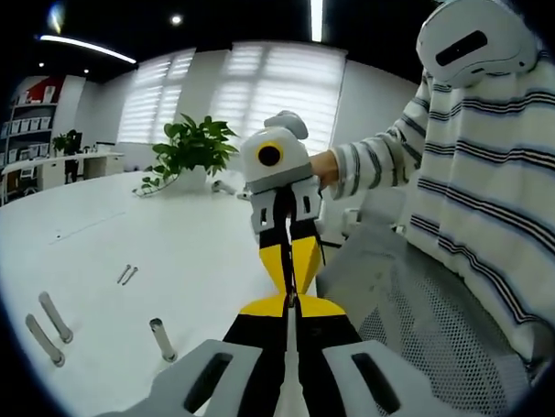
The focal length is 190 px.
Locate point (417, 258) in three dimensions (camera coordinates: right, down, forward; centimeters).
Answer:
(19.4, 7.0, 21.4)

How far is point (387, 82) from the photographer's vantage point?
1.981 m

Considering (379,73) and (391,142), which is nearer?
(391,142)

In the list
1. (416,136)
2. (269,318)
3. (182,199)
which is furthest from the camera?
(182,199)

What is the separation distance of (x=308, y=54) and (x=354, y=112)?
109.6 centimetres

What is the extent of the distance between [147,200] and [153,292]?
50.7 centimetres

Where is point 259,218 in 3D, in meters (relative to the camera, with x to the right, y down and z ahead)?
(-0.018, 0.010, 0.199)

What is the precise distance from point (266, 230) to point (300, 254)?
45mm

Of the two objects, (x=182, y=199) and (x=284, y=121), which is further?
(x=182, y=199)

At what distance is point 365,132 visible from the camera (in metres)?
2.189

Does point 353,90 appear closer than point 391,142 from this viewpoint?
No

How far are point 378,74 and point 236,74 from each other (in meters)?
2.030

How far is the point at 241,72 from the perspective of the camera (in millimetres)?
2286

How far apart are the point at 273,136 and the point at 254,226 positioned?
9.4 cm

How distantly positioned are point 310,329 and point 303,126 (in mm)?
206

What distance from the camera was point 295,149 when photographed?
19.7 centimetres

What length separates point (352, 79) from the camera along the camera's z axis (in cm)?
207.4

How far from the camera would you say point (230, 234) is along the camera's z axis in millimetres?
510

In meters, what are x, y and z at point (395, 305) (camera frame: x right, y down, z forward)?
(0.153, 0.128, 0.198)

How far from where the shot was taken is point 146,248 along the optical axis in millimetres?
336

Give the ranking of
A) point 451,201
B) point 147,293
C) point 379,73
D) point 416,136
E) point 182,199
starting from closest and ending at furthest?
1. point 451,201
2. point 147,293
3. point 416,136
4. point 182,199
5. point 379,73

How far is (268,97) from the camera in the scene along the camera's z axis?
7.588 feet

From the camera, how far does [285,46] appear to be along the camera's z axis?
210.4cm
